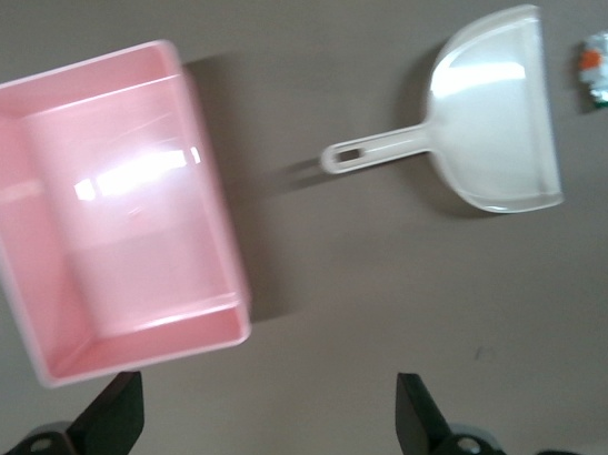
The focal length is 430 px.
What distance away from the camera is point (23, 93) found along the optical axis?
18.01 inches

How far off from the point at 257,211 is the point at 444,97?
0.267 m

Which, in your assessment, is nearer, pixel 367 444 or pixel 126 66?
pixel 126 66

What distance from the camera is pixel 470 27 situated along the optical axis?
0.514 m

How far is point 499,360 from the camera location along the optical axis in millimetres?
576

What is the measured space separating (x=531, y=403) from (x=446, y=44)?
1.592 feet

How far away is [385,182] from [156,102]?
11.72 inches

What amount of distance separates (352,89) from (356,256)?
20.7 centimetres

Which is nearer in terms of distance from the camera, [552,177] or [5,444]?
[552,177]

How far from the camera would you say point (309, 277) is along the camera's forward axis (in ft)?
1.823

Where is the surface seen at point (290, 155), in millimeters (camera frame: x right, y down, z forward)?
(-17, -88, 535)

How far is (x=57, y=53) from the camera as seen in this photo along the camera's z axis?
0.512 m

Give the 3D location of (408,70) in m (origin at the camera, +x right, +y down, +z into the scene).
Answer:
(0.126, -0.190, 0.524)

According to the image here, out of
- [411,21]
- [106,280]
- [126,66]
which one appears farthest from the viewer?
[106,280]

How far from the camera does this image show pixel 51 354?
488mm

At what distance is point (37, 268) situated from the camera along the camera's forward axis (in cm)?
50.0

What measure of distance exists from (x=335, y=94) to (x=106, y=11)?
289mm

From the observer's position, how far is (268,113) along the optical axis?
527 mm

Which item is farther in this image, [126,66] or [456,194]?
[456,194]

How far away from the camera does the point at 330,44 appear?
0.518m

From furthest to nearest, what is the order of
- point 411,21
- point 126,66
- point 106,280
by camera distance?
point 106,280, point 411,21, point 126,66

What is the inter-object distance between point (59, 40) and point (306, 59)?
29.6 cm

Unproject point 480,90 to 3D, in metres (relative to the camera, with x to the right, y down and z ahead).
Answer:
(0.213, -0.166, 0.525)
